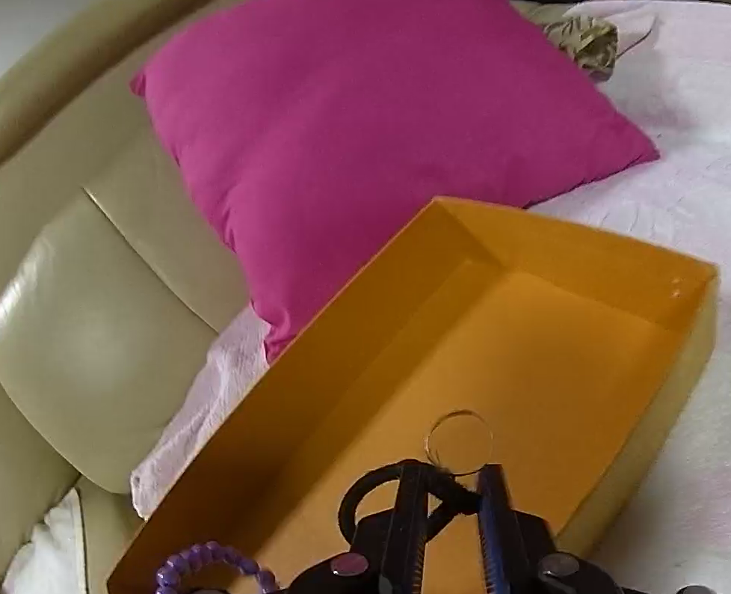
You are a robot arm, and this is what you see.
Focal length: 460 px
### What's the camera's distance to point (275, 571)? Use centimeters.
23.9 centimeters

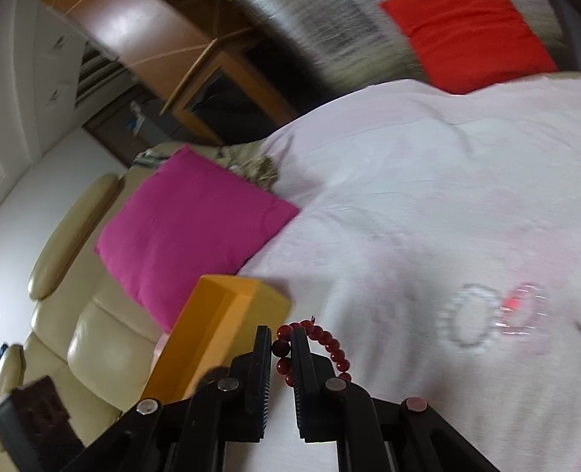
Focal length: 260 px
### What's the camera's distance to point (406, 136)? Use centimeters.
40.8 centimeters

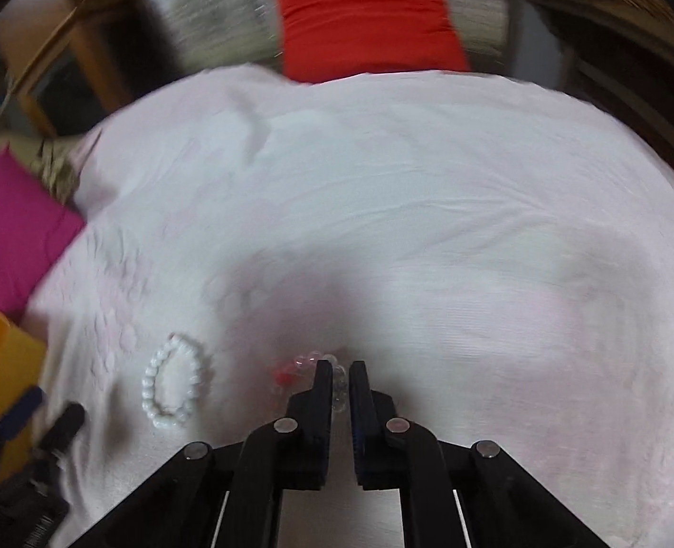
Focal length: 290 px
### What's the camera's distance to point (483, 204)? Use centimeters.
19.4 centimeters

